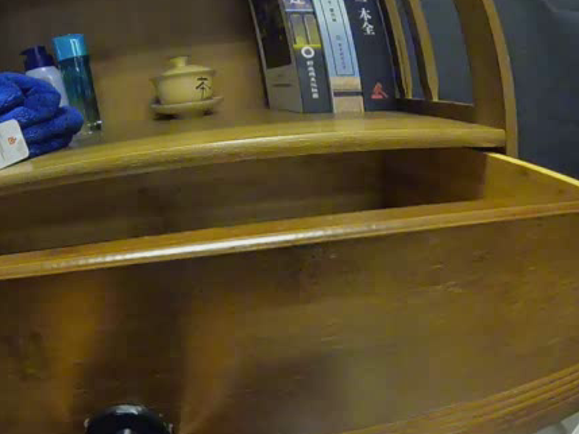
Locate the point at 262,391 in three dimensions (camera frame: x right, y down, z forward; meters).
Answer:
(-0.006, 0.066, 0.139)

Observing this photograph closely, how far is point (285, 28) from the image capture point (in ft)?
1.43

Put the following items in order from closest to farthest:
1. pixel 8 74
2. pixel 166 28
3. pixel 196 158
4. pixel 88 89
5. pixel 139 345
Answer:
pixel 139 345 < pixel 196 158 < pixel 8 74 < pixel 88 89 < pixel 166 28

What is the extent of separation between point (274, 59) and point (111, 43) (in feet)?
0.77

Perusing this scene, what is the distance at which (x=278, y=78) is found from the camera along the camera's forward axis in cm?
51.6

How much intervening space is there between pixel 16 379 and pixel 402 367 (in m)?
0.14

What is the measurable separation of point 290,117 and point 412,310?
12.00 inches

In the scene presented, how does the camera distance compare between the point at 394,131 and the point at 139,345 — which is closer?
the point at 139,345

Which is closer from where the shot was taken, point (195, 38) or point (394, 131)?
point (394, 131)

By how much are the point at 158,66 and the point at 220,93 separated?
96 millimetres

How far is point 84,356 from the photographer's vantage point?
11.9 cm

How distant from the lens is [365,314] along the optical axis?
140 millimetres

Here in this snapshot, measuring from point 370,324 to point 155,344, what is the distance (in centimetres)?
7.0

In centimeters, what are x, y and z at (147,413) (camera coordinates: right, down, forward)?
(-4.3, 7.5, 12.8)

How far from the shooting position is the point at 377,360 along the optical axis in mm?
148

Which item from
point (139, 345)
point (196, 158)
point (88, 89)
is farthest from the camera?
point (88, 89)

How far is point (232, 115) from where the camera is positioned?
19.54 inches

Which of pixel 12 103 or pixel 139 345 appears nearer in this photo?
pixel 139 345

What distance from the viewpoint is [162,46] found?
56.5 centimetres

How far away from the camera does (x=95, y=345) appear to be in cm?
11.9

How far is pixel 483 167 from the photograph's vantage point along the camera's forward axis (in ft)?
1.03

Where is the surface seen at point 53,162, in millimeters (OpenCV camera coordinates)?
(-157, -47, 269)

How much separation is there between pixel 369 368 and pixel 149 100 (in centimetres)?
54.6
